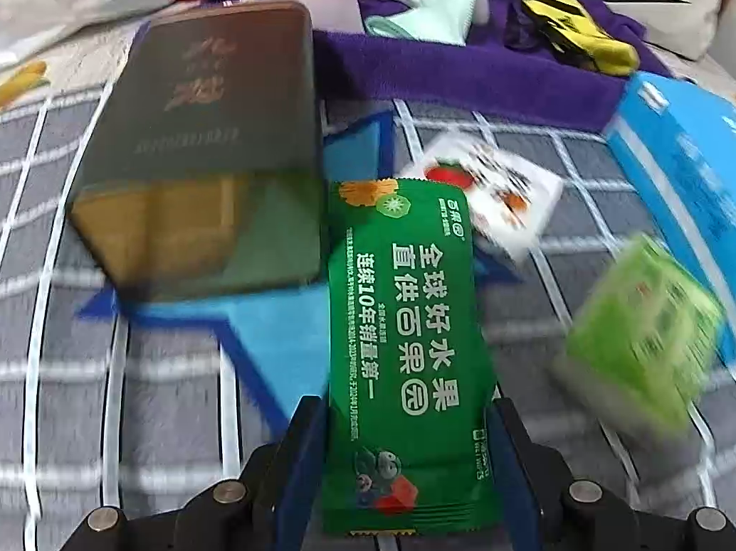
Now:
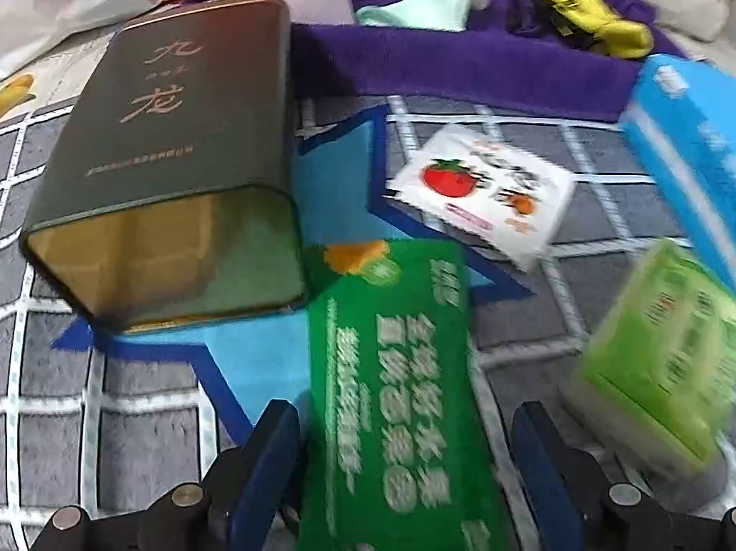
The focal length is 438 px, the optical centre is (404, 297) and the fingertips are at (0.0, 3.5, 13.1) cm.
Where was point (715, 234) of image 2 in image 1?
[689, 235]
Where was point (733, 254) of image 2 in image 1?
[705, 252]
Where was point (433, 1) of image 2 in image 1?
[437, 15]
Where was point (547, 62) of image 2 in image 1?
[542, 78]
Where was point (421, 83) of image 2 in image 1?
[425, 91]
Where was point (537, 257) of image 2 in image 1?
[528, 249]
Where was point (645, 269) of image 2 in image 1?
[624, 263]
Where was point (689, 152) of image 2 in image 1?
[668, 161]
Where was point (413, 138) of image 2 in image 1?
[417, 140]
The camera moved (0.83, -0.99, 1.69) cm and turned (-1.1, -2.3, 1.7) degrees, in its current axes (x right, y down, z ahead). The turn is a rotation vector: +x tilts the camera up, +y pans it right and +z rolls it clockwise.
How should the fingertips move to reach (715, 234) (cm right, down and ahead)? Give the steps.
Match in image 1: (689, 235)
Lens distortion: too large to triangulate
Depth ≈ 15.7 cm
Right of the camera ≈ 13.8 cm
Down from the camera ≈ -2.8 cm
Offset = (right, down, depth) - fingertips = (13.8, -2.8, 15.7) - (0.0, 3.5, 13.1) = (13.8, -6.3, 2.6) cm
Between the fingers? no
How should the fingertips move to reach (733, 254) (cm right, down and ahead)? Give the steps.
Match in image 1: (705, 252)
Lens distortion: too large to triangulate
Depth ≈ 14.8 cm
Right of the camera ≈ 14.1 cm
Down from the camera ≈ -1.9 cm
Offset = (right, down, depth) - fingertips = (14.1, -1.9, 14.8) - (0.0, 3.5, 13.1) = (14.1, -5.4, 1.7) cm
Between the fingers? no
